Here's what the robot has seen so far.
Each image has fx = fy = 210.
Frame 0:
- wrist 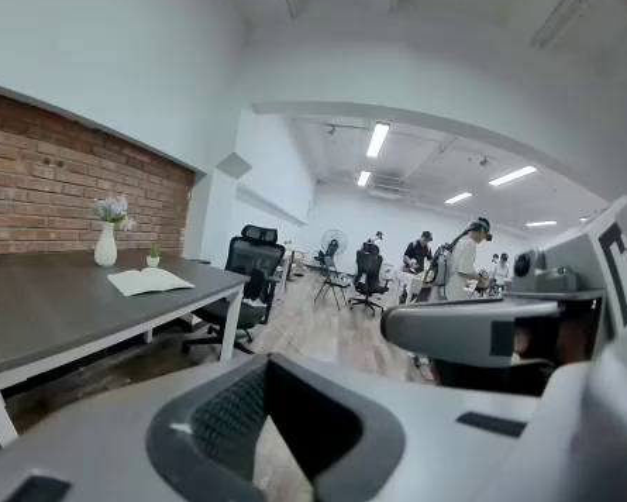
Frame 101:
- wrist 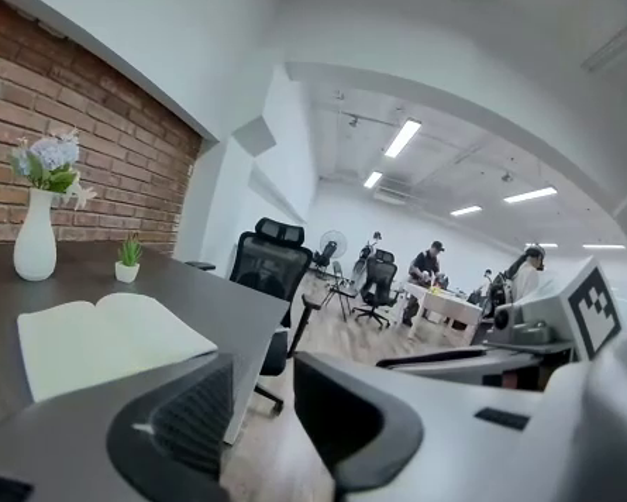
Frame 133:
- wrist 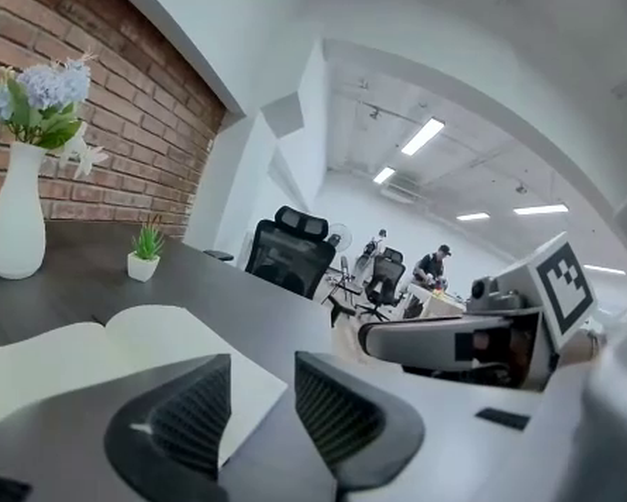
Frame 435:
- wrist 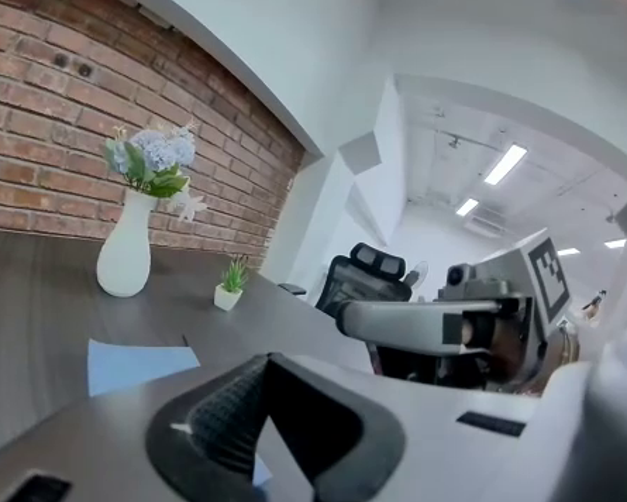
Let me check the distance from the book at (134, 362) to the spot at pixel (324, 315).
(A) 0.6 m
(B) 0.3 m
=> A
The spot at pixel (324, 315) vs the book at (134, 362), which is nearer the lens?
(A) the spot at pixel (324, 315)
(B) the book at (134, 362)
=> B
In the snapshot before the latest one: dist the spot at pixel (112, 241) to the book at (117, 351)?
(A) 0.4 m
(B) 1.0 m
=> A
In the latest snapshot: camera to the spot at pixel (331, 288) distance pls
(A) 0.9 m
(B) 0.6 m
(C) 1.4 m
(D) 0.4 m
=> C
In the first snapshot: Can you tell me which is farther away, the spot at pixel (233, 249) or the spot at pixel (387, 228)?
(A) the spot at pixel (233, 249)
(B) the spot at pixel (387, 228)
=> B
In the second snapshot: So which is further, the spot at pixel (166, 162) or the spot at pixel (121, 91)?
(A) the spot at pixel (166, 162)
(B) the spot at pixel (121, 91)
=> A
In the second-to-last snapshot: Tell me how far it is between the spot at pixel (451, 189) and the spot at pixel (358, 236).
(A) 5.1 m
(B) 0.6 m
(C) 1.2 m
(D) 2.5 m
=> D
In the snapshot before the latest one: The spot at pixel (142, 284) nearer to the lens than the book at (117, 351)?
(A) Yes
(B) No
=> B
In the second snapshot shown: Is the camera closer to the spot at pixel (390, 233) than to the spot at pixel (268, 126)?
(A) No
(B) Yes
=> A
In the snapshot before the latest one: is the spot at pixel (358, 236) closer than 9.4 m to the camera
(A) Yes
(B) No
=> A
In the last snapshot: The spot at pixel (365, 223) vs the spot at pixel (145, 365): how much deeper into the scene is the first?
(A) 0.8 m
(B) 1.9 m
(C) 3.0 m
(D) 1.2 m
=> C
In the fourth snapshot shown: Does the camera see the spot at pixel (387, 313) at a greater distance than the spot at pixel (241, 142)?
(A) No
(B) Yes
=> A
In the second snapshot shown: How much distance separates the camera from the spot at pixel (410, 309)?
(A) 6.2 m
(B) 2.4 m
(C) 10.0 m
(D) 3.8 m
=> D
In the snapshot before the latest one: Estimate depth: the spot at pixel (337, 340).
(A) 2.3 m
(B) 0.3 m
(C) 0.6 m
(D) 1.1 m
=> A
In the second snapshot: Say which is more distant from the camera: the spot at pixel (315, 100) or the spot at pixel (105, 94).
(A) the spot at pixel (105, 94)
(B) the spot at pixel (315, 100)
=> B
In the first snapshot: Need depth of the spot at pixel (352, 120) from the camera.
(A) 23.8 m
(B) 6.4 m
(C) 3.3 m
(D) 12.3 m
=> C
